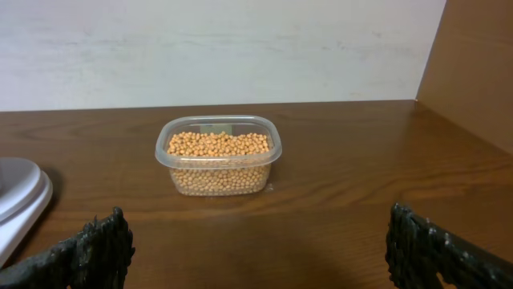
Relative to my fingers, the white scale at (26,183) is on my left.
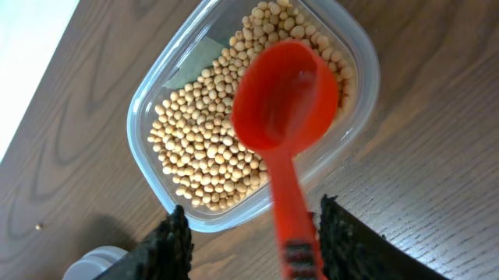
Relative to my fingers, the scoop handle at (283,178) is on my right.
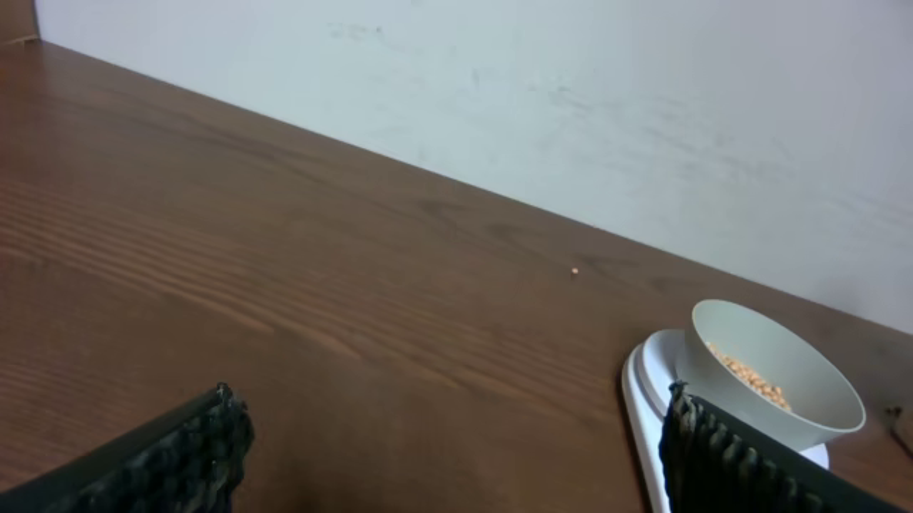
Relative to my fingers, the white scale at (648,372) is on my right.
